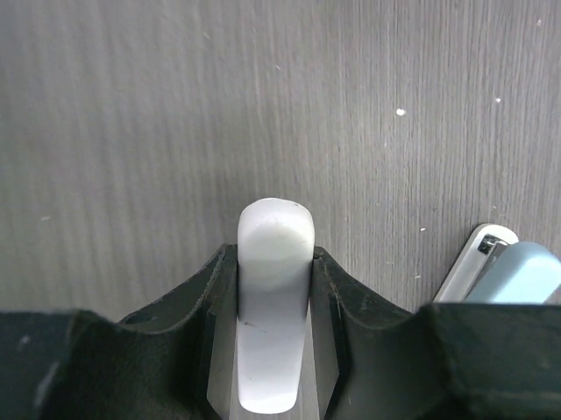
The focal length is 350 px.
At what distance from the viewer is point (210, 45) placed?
21.5cm

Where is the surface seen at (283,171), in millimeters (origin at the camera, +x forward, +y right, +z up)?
(230, 2, 27)

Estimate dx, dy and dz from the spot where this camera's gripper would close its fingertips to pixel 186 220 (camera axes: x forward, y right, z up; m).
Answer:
(0.089, -0.062, 0.013)

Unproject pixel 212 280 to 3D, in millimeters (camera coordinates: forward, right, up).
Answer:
(101, -20, -20)

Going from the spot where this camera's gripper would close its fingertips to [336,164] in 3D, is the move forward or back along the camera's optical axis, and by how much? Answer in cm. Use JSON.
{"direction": "forward", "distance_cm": 7.9}

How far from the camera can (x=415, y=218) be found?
234 millimetres

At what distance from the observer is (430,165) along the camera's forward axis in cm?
22.7

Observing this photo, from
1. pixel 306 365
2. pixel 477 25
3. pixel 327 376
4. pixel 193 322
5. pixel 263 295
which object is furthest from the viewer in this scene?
pixel 306 365

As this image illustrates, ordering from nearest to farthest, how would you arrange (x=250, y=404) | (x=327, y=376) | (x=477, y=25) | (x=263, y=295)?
(x=327, y=376) < (x=263, y=295) < (x=250, y=404) < (x=477, y=25)

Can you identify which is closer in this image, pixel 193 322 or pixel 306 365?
pixel 193 322

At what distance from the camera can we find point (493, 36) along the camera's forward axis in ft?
0.691

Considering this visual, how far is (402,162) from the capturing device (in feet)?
0.745

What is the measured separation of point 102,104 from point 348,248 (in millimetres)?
190

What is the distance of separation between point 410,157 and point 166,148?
16.2cm

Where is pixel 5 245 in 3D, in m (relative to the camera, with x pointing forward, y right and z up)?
(0.244, -0.198, -0.024)

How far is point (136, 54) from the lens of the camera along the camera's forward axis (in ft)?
0.713

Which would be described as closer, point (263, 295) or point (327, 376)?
point (327, 376)

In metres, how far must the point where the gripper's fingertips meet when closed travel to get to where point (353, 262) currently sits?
0.108

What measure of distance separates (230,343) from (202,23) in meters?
0.192

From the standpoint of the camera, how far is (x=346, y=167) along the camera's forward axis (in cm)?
22.9

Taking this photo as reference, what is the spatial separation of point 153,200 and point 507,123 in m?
0.239

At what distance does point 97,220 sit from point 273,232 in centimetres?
17.3

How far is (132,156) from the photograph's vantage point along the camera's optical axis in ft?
0.755

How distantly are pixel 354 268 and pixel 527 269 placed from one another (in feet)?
0.330

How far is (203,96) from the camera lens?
22.2 cm

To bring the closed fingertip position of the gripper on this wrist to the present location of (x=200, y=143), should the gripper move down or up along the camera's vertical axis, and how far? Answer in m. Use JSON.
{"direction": "up", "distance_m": 0.064}
